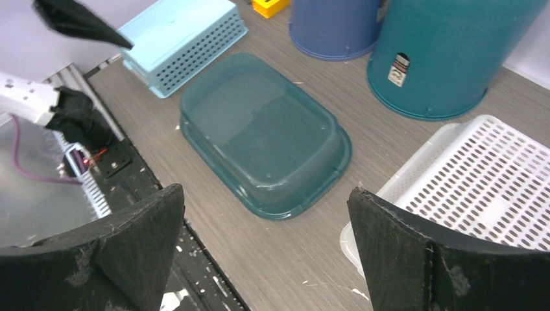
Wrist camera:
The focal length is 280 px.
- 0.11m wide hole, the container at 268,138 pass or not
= Nope.
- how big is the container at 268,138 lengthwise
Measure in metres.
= 0.344
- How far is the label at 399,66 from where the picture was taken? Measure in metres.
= 0.499
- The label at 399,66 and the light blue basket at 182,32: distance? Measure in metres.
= 0.478
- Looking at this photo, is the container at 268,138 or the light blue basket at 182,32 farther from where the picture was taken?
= light blue basket
